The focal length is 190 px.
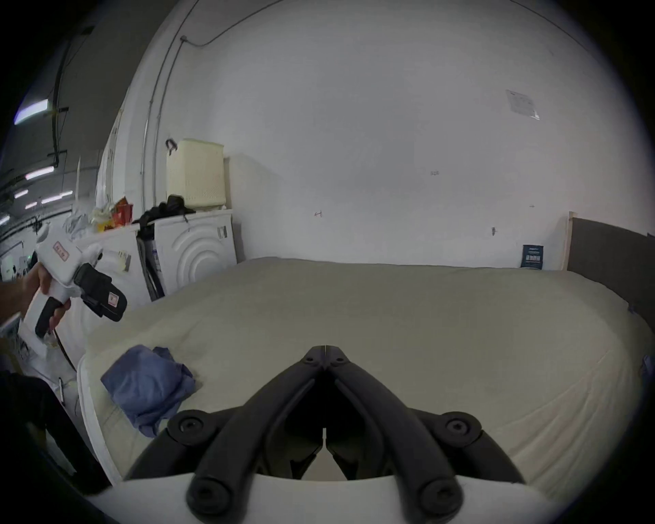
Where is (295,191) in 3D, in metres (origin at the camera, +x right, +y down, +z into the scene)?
(-0.192, -0.421, 1.098)

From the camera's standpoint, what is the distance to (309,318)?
496 millimetres

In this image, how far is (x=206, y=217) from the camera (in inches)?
38.53

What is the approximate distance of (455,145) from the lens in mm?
719

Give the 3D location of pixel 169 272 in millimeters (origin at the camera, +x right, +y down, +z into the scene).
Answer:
(-796, 50, 760)

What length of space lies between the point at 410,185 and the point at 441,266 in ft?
1.42

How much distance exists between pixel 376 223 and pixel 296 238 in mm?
492

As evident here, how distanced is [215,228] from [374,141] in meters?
1.04

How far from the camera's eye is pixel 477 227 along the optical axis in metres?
0.79

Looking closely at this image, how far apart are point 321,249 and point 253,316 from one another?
68.1 centimetres

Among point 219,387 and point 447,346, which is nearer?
point 219,387

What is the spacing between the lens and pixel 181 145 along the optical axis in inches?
31.74

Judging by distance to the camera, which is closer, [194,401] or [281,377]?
[281,377]

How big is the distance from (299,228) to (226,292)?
1.991 feet

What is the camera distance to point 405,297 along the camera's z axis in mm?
570

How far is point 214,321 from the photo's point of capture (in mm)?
484

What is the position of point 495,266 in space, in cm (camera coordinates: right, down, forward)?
(90.7, 2.2, 79.5)

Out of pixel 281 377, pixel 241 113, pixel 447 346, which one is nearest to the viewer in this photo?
pixel 281 377

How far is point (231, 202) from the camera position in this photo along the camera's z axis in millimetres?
1293

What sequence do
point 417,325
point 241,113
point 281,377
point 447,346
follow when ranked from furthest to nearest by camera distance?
point 241,113 > point 417,325 > point 447,346 > point 281,377

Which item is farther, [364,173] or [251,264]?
[251,264]

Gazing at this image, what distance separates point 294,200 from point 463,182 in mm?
948

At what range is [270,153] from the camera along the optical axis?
1089mm
